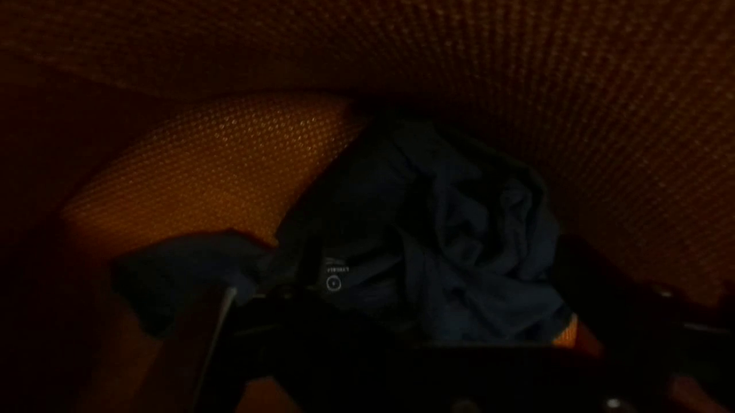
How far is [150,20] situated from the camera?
0.16 meters

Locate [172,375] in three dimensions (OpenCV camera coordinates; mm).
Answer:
(-39, 33, 84)

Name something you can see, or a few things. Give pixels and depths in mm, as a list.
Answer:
- orange chair [229,155]: 293 mm
- dark shirt [488,299]: 281 mm

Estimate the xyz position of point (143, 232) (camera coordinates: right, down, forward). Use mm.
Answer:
(-162, 17, 303)

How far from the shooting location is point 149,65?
0.630 ft

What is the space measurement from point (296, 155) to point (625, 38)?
211 mm

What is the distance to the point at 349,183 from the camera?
26.7 cm

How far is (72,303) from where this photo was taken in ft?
0.95

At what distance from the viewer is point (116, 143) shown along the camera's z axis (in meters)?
0.26

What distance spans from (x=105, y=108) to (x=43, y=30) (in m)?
0.08

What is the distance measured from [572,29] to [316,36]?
0.347ft

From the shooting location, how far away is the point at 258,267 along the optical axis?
0.29 m

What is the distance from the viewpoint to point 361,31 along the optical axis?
0.18 m

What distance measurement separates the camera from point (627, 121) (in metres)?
0.18

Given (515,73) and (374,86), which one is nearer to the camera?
(515,73)

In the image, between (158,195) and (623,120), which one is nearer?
(623,120)
